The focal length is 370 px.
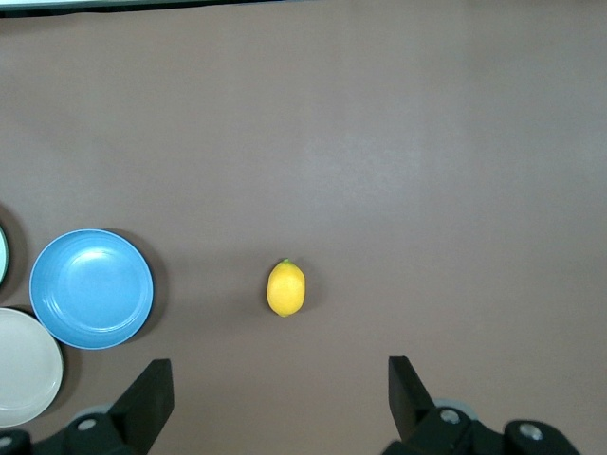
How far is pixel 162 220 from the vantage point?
2.008 feet

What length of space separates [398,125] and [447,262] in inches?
9.55

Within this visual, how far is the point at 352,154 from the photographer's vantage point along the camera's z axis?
1.994 feet

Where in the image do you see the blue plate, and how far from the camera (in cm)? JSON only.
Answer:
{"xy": [90, 287], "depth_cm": 60.4}

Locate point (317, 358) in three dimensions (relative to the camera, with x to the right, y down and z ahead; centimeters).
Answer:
(1.9, 22.1, 62.4)

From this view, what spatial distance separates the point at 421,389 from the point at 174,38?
65.2 centimetres

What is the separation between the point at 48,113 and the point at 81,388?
468mm

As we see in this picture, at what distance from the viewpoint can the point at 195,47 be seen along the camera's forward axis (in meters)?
0.599

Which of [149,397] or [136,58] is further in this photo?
[136,58]

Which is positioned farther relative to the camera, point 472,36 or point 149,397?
point 472,36

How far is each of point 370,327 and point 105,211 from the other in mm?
486

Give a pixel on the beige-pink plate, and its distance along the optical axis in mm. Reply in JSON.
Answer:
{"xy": [24, 368], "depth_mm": 601}

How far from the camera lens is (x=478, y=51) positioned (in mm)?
601

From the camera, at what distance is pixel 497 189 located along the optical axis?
2.006ft

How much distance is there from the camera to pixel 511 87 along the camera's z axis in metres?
0.603

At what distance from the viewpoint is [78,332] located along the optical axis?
0.600 metres

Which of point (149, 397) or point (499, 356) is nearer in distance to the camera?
point (149, 397)

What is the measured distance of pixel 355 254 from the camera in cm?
61.6

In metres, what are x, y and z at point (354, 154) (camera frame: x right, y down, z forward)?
(0.080, -0.123, 0.608)
